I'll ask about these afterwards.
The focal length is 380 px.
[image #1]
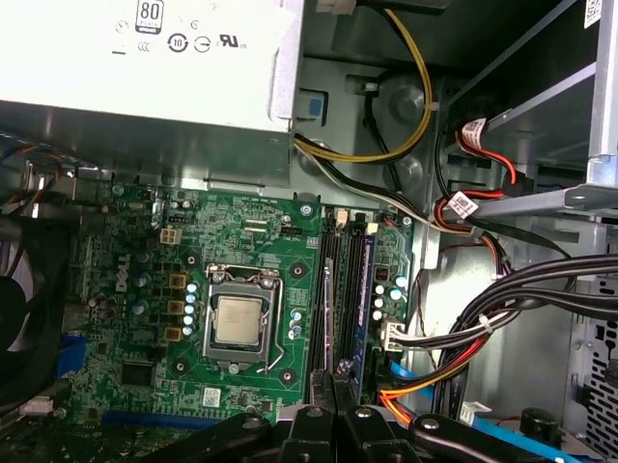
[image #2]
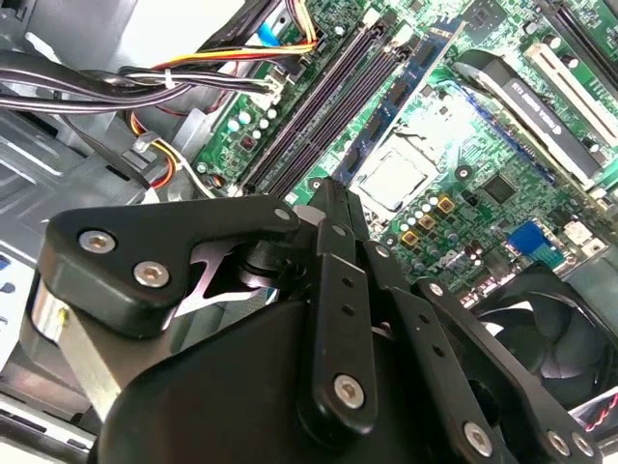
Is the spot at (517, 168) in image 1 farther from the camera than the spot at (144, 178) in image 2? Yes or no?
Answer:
yes
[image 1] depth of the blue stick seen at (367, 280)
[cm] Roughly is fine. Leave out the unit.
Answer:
26
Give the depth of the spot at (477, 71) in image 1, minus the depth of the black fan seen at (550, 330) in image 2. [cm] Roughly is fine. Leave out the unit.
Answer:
5
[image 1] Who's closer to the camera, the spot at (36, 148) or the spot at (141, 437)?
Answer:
spot at (36, 148)
